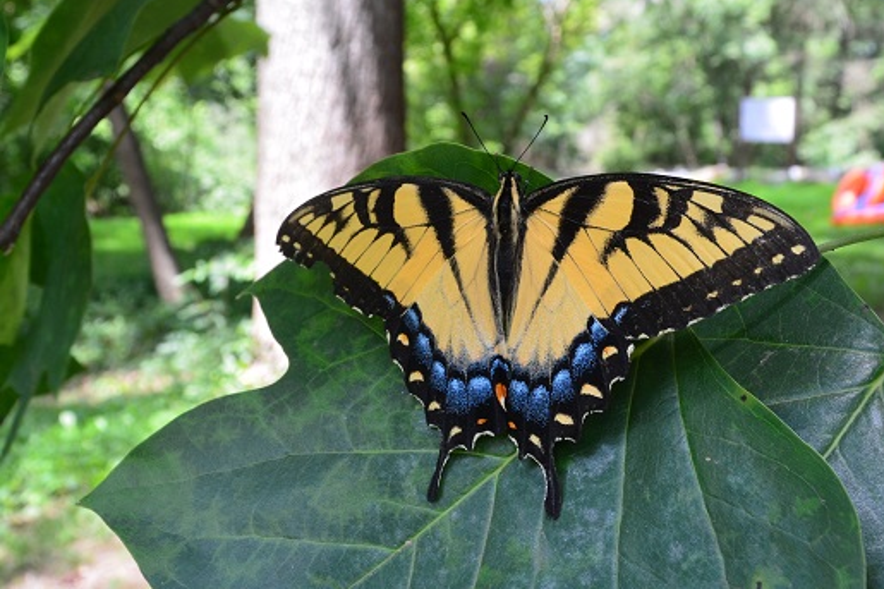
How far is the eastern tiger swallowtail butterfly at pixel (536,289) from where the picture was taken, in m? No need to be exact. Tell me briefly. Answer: The eastern tiger swallowtail butterfly at pixel (536,289) lies at roughly 0.31 m from the camera.
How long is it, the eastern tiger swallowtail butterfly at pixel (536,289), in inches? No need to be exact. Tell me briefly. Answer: The estimated length of the eastern tiger swallowtail butterfly at pixel (536,289) is 4 in.
